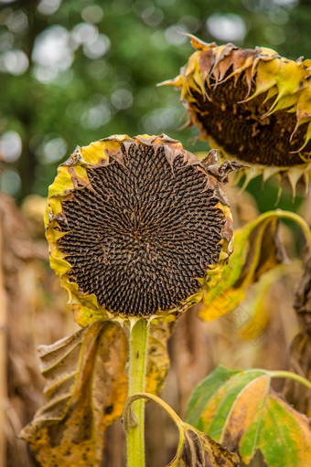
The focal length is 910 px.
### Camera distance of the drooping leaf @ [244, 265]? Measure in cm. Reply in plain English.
From the viewpoint of this photo, the drooping leaf @ [244, 265] is 98.9 cm away.

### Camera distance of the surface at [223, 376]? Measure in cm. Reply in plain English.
From the viewpoint of this photo, the surface at [223, 376] is 93.7 cm away.

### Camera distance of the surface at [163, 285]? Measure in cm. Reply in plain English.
From the viewpoint of this photo, the surface at [163, 285] is 71.4 cm away.

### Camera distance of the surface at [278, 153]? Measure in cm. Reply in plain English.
From the viewpoint of this photo, the surface at [278, 153] is 88.0 cm away.

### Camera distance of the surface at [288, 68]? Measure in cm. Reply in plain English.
From the viewpoint of this photo, the surface at [288, 68] is 78.8 cm away.

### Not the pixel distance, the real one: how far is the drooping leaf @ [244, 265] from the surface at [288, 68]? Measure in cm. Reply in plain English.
The vector from the drooping leaf @ [244, 265] to the surface at [288, 68] has a length of 26.8 cm.

